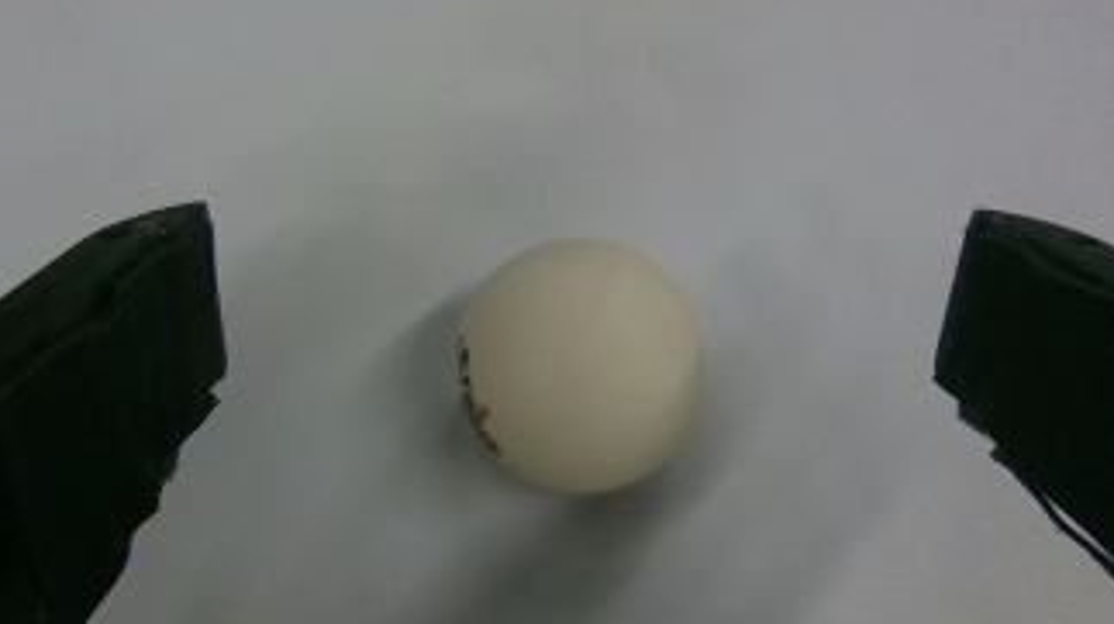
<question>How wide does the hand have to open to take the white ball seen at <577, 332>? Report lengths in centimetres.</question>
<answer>3.5</answer>
